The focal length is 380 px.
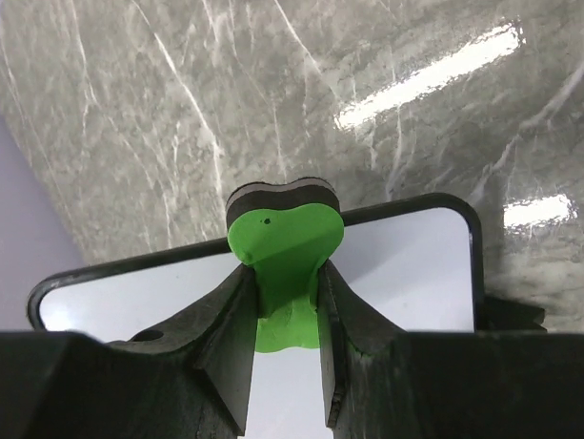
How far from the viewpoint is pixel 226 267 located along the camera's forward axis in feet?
0.54

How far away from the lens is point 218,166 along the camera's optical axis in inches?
11.81

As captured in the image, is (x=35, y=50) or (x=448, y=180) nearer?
(x=448, y=180)

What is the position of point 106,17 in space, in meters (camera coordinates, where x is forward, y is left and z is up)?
(0.315, 0.156, 0.169)

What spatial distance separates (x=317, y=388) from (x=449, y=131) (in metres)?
0.14

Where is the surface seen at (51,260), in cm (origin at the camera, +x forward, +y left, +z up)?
(63.2, 40.2, -6.8)

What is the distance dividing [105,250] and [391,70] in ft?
1.64

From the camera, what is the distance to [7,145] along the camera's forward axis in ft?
2.04

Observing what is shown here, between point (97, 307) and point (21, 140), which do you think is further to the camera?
point (21, 140)

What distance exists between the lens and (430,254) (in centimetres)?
17.0

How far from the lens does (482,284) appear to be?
173 mm

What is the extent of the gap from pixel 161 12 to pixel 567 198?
278mm

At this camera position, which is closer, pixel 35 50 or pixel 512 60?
pixel 512 60

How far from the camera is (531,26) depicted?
5.57 inches

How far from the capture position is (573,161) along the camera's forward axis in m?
0.15

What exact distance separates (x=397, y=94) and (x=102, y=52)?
286mm

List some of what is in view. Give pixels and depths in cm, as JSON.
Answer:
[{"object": "green eraser", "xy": [280, 232], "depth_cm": 11.7}]

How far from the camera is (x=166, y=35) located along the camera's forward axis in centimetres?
27.7
